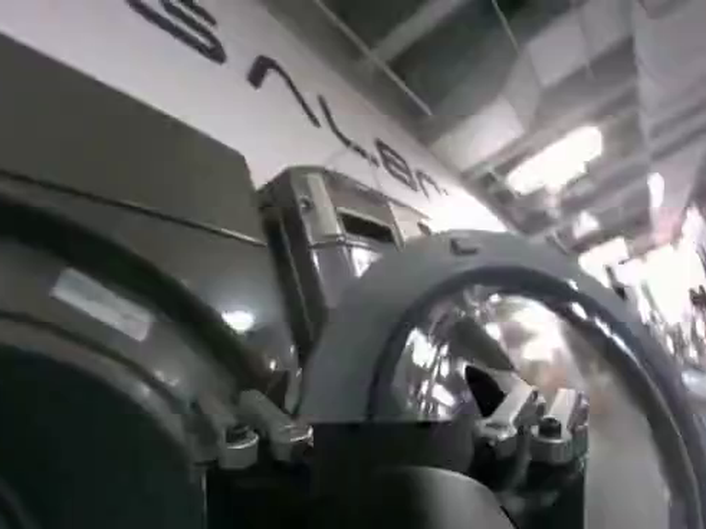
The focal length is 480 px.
(1) Compute the depth of the spot at pixel (3, 223) in camera coordinates.
Solution: About 33.6 cm.
(2) Compute the depth of the spot at pixel (45, 246) in camera coordinates.
Solution: About 35.5 cm.
(3) Compute the depth of the spot at pixel (204, 222) in camera coordinates.
Solution: About 49.7 cm.
(4) Compute the depth of the spot at pixel (25, 332) in camera coordinates.
Solution: About 31.6 cm.
